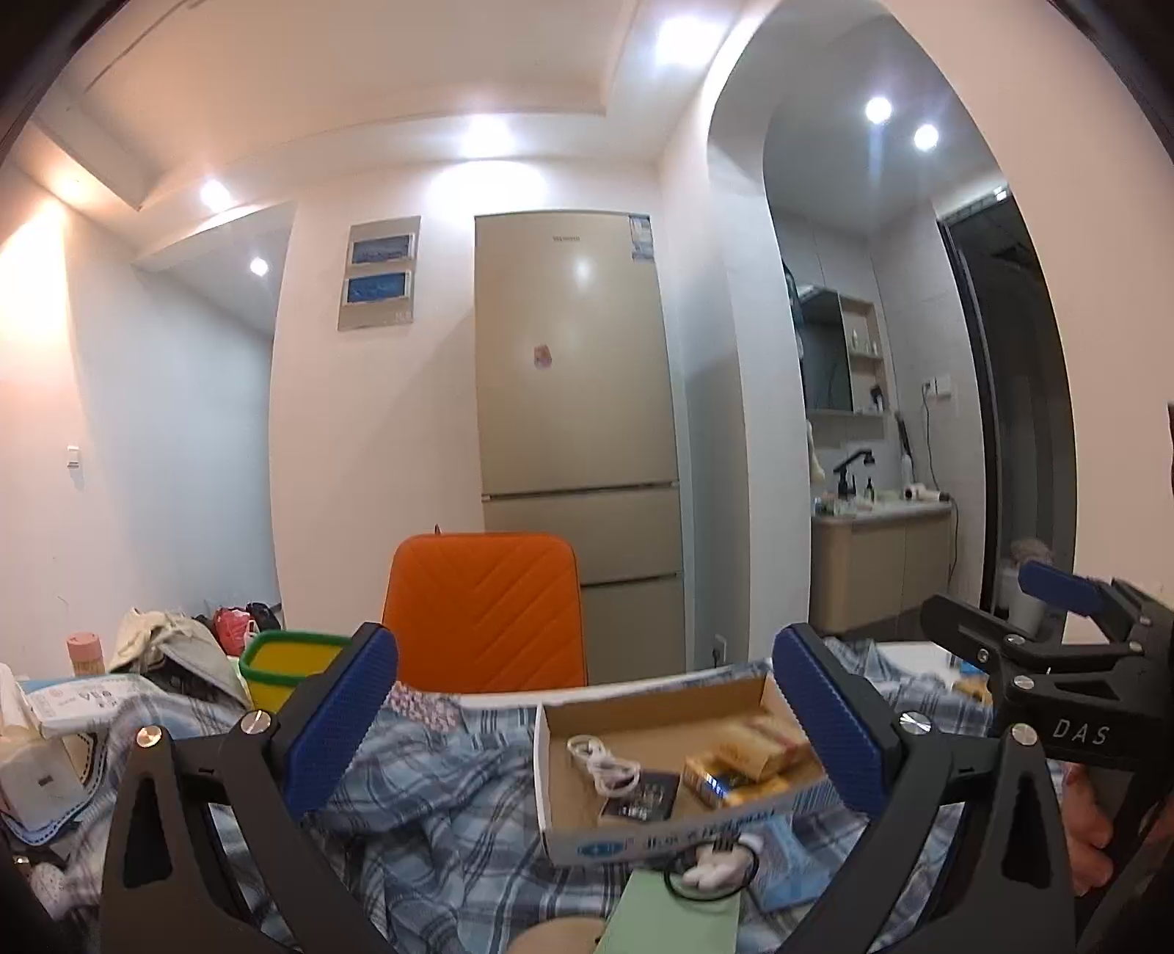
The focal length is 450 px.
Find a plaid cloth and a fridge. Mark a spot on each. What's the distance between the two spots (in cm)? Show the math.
Plaid cloth: pixel (425, 829), depth ~ 23.7 cm
Fridge: pixel (572, 356), depth ~ 115.2 cm
Gap in the image plane ~ 60.5 cm
Depth gap = 115.2 - 23.7 = 91.5 cm
Total distance = sqrt(gap in the image plane**2 + depth gap**2) = sqrt(60.5**2 + 91.5**2) = 109.7 cm
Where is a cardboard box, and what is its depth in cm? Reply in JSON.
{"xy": [662, 726], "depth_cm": 40.8}
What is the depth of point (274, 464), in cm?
149.9
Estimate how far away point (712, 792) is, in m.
0.28
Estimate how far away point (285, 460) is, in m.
1.51
